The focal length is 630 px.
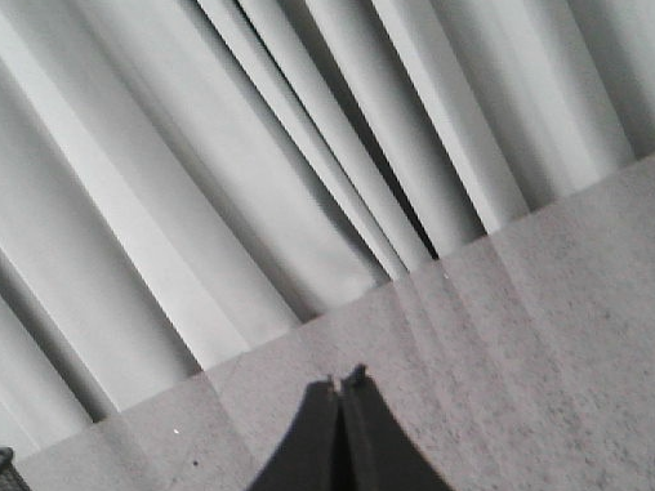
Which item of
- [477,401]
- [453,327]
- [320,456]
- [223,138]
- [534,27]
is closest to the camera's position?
[320,456]

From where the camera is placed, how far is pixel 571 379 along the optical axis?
34.2 cm

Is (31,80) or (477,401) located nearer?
(477,401)

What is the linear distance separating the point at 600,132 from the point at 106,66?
20.50 inches

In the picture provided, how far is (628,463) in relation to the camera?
26.5 centimetres

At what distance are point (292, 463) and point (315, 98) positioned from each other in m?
0.600

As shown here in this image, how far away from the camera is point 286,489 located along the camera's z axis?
0.077m

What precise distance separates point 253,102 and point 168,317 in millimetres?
271

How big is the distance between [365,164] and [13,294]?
1.427 ft

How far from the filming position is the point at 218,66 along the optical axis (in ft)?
2.152

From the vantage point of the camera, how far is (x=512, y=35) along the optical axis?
62.7cm

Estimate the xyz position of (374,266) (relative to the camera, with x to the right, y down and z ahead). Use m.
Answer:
(0.052, 0.023, 0.700)

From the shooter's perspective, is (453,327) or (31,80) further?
(31,80)

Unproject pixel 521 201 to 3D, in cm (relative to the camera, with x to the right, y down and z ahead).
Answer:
(21.0, -4.7, 68.0)

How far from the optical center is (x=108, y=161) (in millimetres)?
672

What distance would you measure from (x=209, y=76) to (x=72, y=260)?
25.4cm

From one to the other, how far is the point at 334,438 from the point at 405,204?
610mm

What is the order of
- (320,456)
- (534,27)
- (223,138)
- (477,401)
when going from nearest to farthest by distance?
(320,456) → (477,401) → (534,27) → (223,138)

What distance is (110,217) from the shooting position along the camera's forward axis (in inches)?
27.88

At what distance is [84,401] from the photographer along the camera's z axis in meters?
0.774

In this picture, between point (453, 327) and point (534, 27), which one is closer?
point (453, 327)

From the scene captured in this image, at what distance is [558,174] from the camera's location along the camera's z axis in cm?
65.6

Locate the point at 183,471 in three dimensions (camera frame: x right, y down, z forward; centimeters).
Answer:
(-11.3, 17.8, 50.1)
